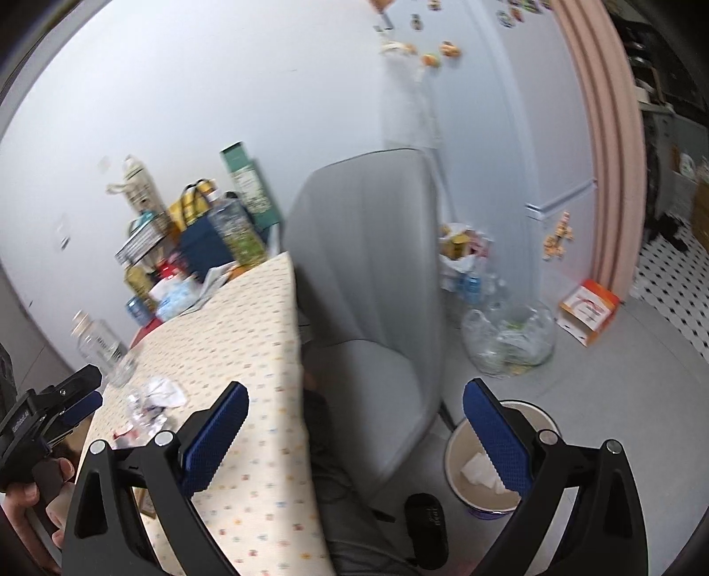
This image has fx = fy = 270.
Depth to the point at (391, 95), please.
around 84.5 cm
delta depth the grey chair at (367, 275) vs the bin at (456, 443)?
around 14.4 cm
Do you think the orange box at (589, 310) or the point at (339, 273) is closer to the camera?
the point at (339, 273)
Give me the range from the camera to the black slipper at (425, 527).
around 58.2 cm
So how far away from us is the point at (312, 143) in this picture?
around 92.1 cm
